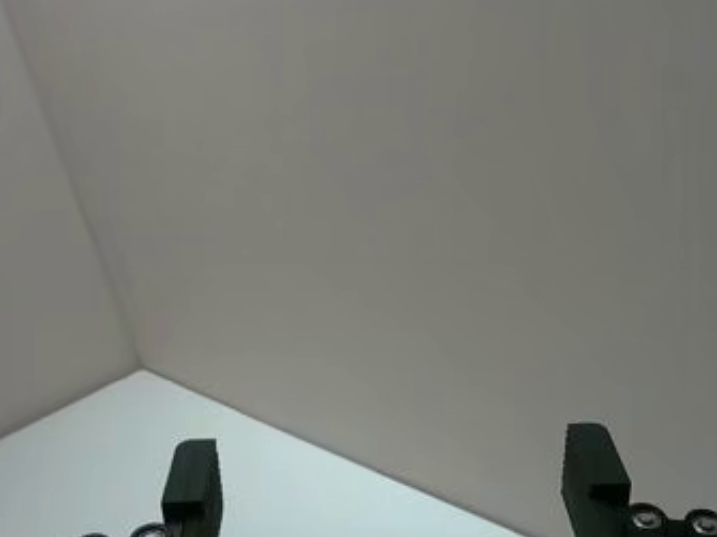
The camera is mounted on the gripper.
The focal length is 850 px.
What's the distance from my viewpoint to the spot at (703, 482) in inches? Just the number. 15.3
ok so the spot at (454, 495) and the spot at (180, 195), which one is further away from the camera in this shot spot at (180, 195)
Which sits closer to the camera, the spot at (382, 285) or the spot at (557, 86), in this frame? spot at (557, 86)
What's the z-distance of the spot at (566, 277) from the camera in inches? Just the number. 15.7
